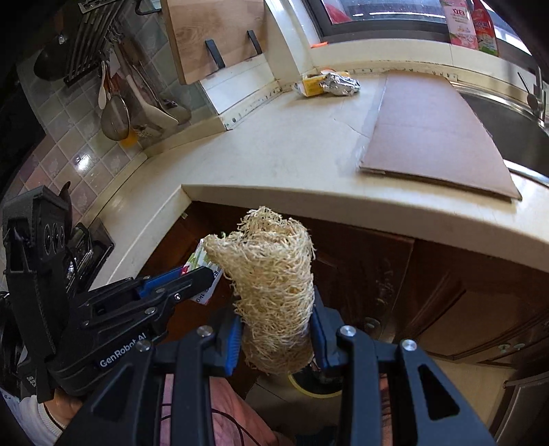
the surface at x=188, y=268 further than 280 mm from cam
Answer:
No
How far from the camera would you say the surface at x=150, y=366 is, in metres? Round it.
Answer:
0.05 m
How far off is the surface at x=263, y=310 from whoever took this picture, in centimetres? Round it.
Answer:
8 cm
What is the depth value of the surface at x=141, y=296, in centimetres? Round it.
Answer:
14 cm
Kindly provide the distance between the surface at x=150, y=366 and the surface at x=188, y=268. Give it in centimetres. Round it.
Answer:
12 cm
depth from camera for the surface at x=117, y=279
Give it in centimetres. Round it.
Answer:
25 cm
